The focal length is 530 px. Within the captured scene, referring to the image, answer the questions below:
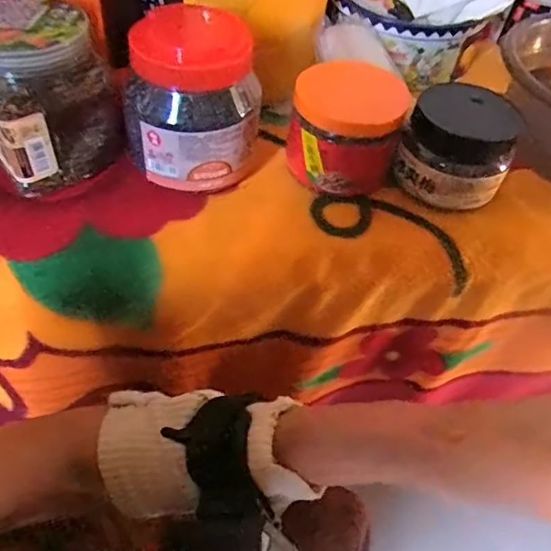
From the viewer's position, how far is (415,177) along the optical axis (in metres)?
0.483

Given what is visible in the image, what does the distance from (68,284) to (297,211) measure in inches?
8.18

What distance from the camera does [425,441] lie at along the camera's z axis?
0.777 ft

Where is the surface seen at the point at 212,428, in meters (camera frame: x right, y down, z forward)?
(-0.033, 0.080, 0.275)

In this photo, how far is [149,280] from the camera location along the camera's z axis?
1.440 feet

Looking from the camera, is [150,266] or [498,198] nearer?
[150,266]

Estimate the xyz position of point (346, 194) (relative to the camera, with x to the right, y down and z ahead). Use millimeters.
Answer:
(66, -75, 498)

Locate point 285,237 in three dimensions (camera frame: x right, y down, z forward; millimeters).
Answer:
(9, -33, 465)

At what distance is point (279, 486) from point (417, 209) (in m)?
0.320

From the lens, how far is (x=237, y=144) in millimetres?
445

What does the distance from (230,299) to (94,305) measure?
115 millimetres

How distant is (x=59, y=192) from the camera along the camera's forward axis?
45.8cm

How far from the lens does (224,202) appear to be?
478 mm

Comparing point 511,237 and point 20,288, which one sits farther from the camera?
point 511,237

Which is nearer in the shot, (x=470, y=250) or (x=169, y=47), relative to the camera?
(x=169, y=47)

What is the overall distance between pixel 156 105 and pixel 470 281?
317 mm

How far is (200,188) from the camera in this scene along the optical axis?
0.465 meters

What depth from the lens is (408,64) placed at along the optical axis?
23.85 inches

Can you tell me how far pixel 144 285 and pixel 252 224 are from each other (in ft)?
0.351

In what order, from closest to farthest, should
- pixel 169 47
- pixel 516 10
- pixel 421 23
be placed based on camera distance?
pixel 169 47 → pixel 421 23 → pixel 516 10

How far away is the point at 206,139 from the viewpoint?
42.3 cm

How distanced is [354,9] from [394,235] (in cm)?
29.5

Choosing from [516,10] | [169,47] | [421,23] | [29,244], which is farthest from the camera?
[516,10]
